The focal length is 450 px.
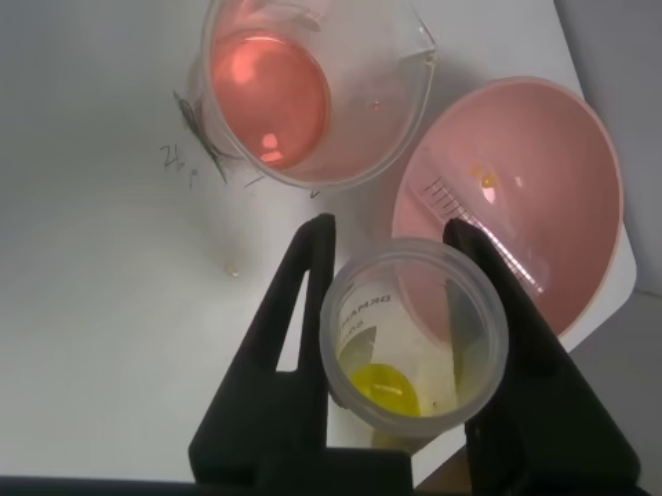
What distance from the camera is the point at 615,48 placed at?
0.920 ft

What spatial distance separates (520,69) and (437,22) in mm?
70

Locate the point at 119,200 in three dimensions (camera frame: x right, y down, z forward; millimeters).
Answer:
(-107, -24, 231)

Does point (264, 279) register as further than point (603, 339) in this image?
No

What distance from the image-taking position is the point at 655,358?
431mm

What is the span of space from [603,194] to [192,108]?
234 mm

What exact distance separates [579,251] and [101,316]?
275 mm

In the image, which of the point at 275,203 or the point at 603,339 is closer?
the point at 275,203

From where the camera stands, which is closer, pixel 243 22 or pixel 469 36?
pixel 243 22

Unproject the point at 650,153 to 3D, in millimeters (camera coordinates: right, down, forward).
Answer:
(225, -67, 303)

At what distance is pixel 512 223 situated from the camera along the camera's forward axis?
0.29m

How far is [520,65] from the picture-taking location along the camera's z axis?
0.974 feet

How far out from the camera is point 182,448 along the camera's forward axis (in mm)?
264

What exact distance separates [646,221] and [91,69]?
0.39 m

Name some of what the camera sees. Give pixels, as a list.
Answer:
- tube [417, 343]
- beaker [306, 90]

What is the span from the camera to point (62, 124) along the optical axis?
21.7 centimetres

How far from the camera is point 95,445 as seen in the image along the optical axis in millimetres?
247

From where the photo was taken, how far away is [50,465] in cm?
24.1
